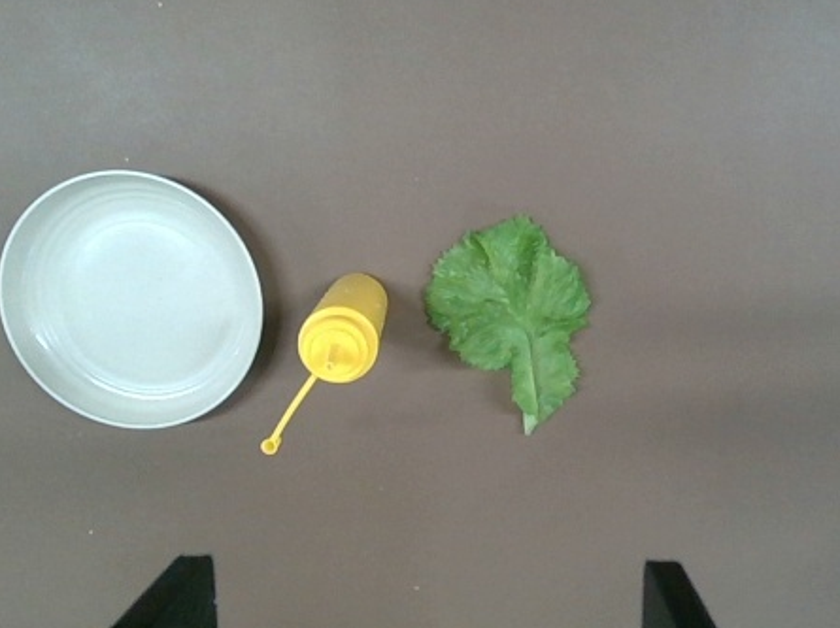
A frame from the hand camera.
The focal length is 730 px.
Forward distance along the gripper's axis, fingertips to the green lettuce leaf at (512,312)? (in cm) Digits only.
38.9
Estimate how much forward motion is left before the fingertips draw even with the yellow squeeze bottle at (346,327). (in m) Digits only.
0.272
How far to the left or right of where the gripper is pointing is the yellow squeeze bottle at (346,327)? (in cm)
6.8 left
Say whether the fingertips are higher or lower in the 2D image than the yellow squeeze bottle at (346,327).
lower
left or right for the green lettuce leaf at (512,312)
right
